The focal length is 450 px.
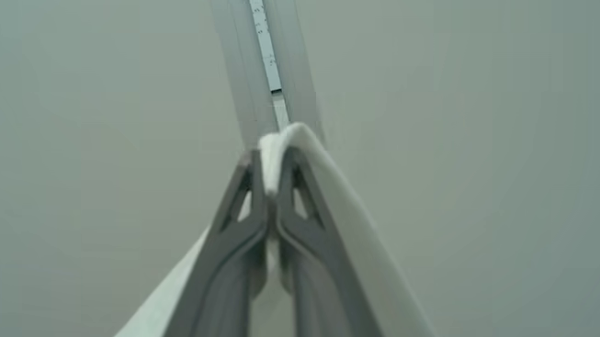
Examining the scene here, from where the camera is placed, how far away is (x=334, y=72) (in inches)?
17.82

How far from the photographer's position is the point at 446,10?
1.414 feet

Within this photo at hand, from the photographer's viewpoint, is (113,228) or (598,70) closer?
(598,70)

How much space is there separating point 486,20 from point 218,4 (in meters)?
0.26

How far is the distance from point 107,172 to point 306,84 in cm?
24.4

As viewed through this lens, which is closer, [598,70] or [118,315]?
[598,70]

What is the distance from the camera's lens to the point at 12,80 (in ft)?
1.60

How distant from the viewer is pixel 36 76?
1.590 feet

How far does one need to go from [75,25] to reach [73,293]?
0.31m

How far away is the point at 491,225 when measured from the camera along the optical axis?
0.46 meters

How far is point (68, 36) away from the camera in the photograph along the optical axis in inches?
18.61

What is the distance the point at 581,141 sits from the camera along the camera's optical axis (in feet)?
1.43

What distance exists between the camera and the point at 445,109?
447mm

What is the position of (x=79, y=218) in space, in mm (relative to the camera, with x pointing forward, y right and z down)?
(507, -254, 58)

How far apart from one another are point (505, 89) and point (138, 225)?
1.322 ft

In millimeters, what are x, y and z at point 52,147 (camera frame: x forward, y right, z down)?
(497, -285, -23)

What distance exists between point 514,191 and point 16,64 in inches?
21.63

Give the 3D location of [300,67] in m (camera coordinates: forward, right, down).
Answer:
(0.455, 0.000, -0.103)

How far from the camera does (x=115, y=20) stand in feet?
1.52

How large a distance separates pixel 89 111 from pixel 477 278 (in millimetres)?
441
